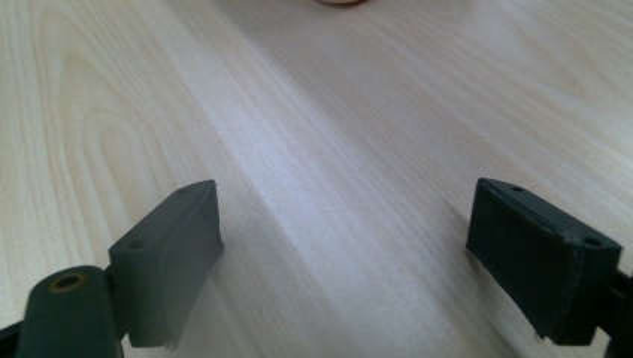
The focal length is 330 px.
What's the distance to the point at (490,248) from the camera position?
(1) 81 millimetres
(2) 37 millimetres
(1)
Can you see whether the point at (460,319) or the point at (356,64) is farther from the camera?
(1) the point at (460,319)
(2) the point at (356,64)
(2)
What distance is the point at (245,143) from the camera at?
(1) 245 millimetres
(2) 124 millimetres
(2)
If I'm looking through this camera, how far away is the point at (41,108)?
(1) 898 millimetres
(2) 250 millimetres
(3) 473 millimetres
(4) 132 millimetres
(4)
